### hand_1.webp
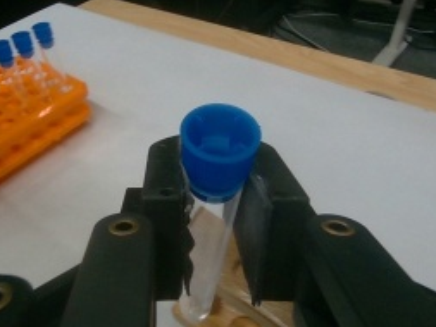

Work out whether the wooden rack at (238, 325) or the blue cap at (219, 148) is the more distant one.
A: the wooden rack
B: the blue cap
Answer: A
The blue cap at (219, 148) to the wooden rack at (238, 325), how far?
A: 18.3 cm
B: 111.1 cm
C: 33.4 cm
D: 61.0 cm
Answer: A
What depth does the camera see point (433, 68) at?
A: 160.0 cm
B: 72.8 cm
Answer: A
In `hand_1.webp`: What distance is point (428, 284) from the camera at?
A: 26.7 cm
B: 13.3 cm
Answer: A
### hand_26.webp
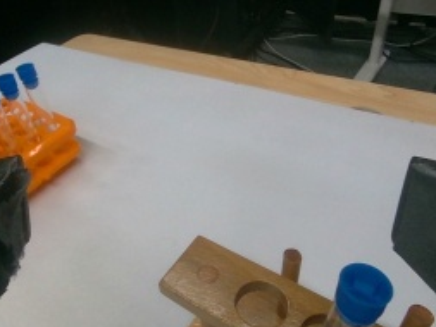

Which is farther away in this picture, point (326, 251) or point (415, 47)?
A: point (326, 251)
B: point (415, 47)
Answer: B
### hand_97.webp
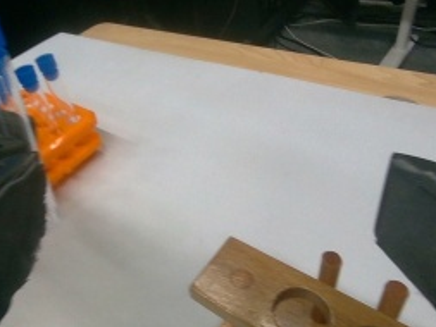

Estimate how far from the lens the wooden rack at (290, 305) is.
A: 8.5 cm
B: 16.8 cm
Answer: B
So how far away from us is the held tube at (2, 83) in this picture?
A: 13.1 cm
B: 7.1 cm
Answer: A
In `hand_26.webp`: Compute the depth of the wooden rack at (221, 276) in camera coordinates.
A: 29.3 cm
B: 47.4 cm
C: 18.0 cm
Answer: C
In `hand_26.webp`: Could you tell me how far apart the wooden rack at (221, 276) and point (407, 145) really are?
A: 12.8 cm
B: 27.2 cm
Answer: B
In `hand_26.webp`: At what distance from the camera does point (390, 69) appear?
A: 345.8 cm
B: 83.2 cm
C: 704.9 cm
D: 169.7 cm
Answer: D
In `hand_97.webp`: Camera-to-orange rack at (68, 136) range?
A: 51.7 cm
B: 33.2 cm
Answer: B
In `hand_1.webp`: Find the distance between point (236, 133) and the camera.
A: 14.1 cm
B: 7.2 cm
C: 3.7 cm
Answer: B
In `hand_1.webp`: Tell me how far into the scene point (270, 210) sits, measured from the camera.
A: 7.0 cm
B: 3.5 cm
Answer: A
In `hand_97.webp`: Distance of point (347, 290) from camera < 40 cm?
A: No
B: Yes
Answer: B
